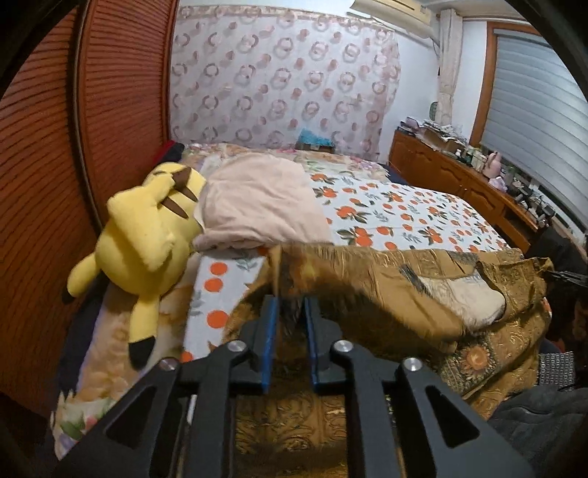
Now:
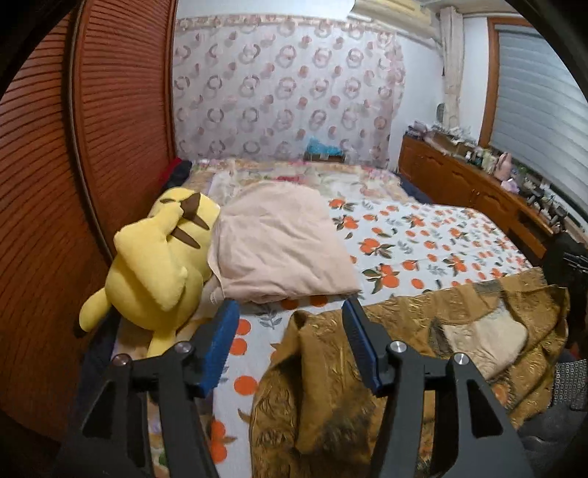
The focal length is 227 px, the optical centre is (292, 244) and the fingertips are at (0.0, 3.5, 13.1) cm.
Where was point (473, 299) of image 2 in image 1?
[447, 262]
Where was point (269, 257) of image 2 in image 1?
[249, 211]
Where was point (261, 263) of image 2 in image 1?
[242, 215]
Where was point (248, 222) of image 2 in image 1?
[233, 185]
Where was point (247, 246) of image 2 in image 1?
[230, 203]
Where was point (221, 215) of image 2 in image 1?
[209, 180]
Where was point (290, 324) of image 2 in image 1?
[264, 265]
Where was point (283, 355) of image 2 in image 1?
[254, 288]
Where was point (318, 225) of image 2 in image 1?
[296, 189]
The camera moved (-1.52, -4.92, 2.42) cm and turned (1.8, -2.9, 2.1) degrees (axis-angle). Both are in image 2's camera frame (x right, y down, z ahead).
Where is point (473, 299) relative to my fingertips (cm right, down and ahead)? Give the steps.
Match in image 1: (447, 262)
Lens distortion: too large to triangulate
Depth ≈ 22.7 cm
Right of the camera ≈ 24.7 cm
Down from the camera ≈ 7.5 cm
From the fingertips = (right, down, depth) − fingertips = (24.7, 7.5, 22.7) − (0.0, 3.5, 13.1) = (24.7, 4.0, 9.6) cm
Between the fingers? no
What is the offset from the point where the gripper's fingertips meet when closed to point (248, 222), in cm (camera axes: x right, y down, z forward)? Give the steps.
Match in image 1: (233, 185)
Lens distortion: too large to triangulate
Depth ≈ 33.2 cm
Right of the camera = (x − centre x) × depth ÷ focal length = (248 − 292) × 33.2 ÷ 227 = -6.4 cm
Down from the camera = (y − centre y) × depth ÷ focal length = (222 − 244) × 33.2 ÷ 227 = -3.2 cm
From the fingertips = (right, down, depth) − fingertips = (-6.4, -3.2, 33.2) − (0.0, 3.5, 13.1) = (-6.4, -6.7, 20.1) cm
Between the fingers? no
